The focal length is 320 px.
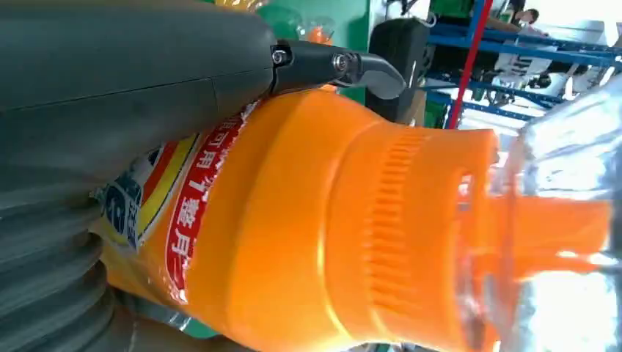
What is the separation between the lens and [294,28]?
1.709 ft
